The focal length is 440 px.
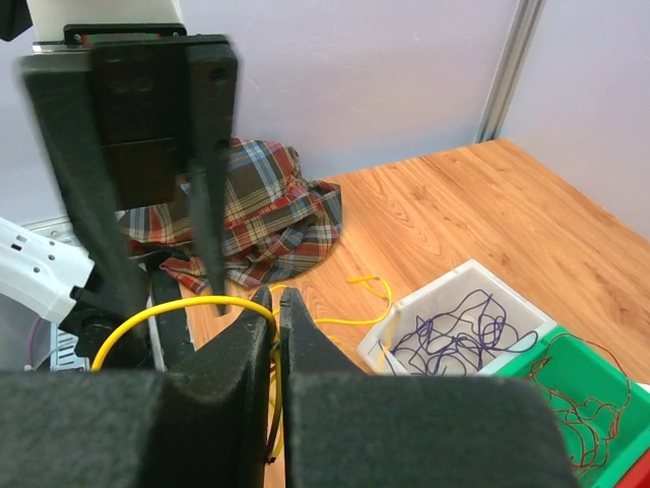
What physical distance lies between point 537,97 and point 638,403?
0.590 m

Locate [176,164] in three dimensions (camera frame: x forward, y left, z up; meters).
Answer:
(0.213, 0.074, 0.040)

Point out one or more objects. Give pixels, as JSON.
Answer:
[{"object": "yellow cable", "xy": [166, 306]}]

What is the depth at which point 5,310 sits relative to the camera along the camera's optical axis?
551 mm

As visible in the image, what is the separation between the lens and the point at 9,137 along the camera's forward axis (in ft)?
1.896

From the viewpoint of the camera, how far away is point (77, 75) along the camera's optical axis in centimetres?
15.5

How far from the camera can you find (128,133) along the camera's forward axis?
0.613ft

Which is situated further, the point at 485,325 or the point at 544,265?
the point at 544,265

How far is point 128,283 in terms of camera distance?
18.8 cm

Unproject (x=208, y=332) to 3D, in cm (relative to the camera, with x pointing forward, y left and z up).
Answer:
(54.8, 14.8, -11.3)

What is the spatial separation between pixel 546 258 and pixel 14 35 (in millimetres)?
686

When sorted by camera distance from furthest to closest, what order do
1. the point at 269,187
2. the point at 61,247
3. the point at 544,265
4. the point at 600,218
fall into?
the point at 600,218, the point at 544,265, the point at 269,187, the point at 61,247

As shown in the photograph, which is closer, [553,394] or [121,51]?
[121,51]

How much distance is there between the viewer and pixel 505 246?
2.261 feet

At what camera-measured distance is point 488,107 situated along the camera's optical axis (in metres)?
0.907

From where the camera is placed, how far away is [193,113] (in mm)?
185

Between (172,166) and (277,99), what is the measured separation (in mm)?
532

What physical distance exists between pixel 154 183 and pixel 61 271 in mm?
245
